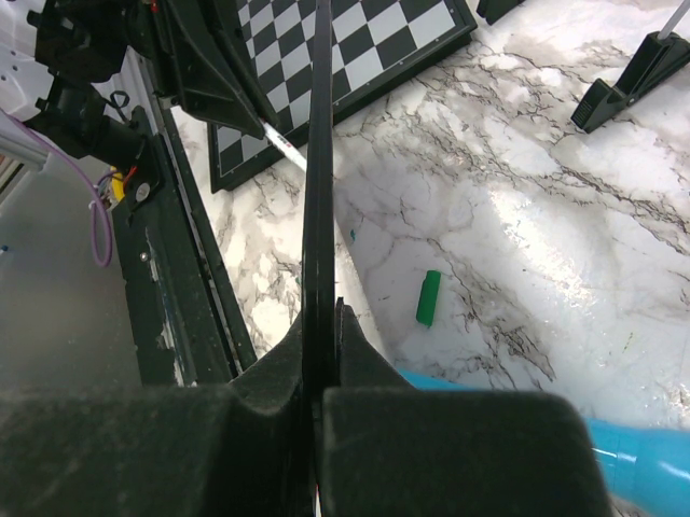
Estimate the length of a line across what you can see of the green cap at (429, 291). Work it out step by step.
Real span ≈ 4.2 cm
Endpoints: (423, 324), (434, 271)
Span in pixels = √((434 − 423)² + (324 − 271)²) = 54 px
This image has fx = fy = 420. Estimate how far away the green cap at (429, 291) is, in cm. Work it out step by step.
Depth = focal length × real span ÷ span in pixels = 420 × 4.2 ÷ 54 = 32.7 cm
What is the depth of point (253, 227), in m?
0.455
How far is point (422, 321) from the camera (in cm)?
32.0
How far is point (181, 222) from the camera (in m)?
0.527
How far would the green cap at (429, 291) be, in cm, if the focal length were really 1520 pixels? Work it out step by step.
Depth = focal length × real span ÷ span in pixels = 1520 × 4.2 ÷ 54 = 118.2 cm
